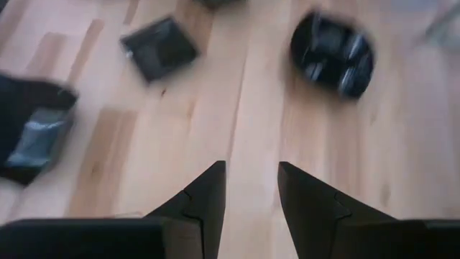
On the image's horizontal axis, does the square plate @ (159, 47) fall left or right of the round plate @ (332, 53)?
left
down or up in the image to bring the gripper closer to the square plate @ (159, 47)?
up
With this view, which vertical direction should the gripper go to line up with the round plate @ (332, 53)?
up
